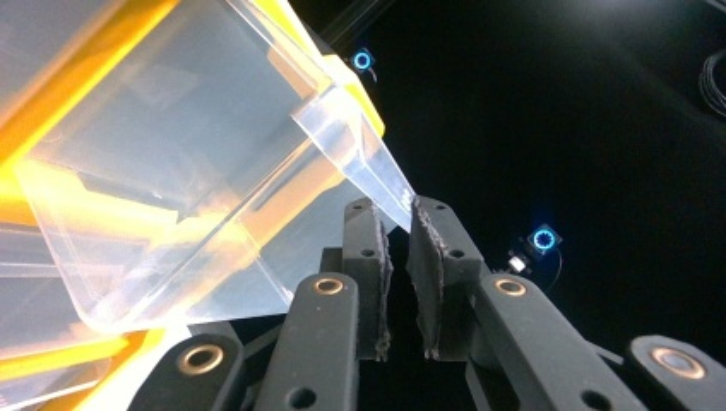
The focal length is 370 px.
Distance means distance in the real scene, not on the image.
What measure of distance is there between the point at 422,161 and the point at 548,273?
52.5 centimetres

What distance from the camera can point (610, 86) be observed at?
109.4 centimetres

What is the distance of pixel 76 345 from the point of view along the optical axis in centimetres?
18.7

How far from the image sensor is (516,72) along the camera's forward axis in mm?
1201

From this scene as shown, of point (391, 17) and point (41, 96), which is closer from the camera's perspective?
point (41, 96)

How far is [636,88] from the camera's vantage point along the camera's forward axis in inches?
41.81

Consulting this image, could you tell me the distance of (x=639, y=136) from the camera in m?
1.047

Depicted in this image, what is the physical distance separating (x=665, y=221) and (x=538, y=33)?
671mm

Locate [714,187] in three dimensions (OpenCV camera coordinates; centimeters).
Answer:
(89.3, -4.7, 93.8)

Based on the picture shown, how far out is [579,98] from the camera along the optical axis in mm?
1126

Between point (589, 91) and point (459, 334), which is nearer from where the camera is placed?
point (459, 334)

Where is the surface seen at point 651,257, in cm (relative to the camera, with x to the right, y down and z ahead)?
(78.0, 14.0, 99.7)

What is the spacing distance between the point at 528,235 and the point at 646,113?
1.539 feet

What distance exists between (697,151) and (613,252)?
332 millimetres

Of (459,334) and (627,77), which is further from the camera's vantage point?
(627,77)

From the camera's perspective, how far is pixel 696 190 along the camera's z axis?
95.9 centimetres

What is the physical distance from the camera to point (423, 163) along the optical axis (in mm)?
1279

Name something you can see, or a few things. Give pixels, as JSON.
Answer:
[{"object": "clear drawer", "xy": [173, 172]}]
